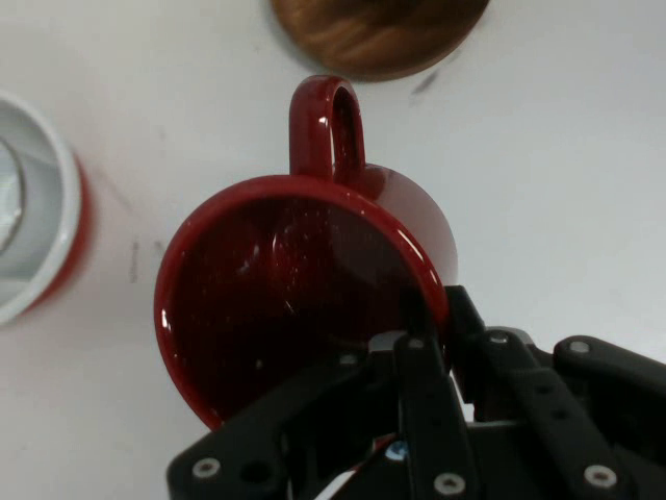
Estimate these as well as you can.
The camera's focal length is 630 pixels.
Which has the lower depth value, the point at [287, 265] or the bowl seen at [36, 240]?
the point at [287, 265]
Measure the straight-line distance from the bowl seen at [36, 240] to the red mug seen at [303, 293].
~0.179 m
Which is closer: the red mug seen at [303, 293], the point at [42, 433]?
the red mug seen at [303, 293]
